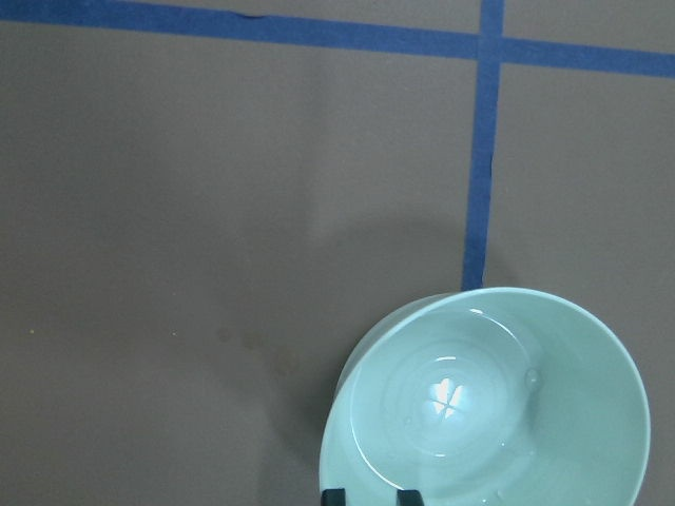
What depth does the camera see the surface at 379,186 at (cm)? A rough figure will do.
Approximately 20 centimeters
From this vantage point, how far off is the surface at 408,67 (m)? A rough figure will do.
Approximately 0.19 meters
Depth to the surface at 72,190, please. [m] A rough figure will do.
Approximately 0.18 meters
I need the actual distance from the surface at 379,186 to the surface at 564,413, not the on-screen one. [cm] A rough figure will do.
Approximately 12 centimeters
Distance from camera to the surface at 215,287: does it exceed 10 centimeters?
Yes
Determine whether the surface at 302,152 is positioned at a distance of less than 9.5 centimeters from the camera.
No
